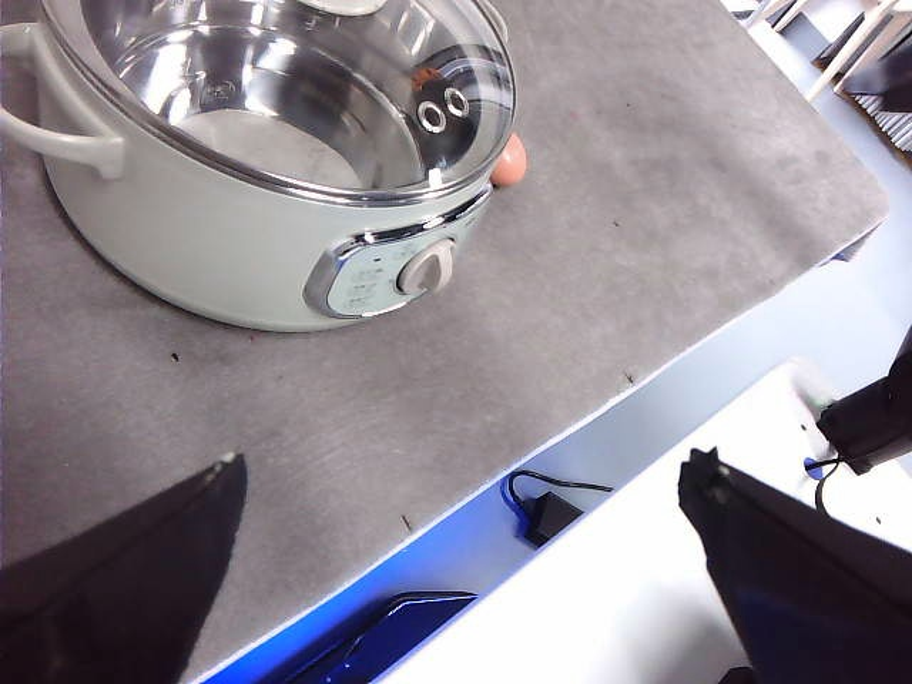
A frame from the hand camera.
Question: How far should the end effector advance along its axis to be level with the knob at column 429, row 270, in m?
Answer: 0.235m

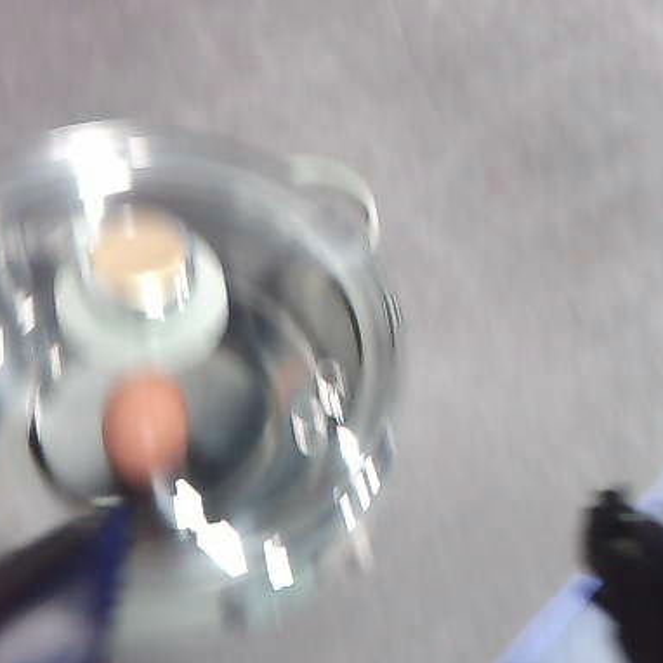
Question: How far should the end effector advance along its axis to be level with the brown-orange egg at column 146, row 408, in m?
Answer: 0.266m

